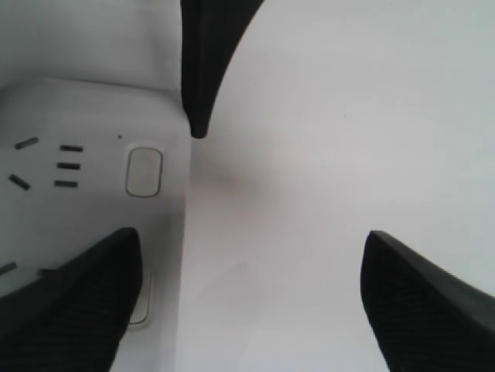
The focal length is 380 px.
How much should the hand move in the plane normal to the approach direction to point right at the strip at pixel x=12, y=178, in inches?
Left 3.1 inches, up 1.0 inches
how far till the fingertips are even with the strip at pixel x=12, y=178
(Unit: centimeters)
1.9 centimeters
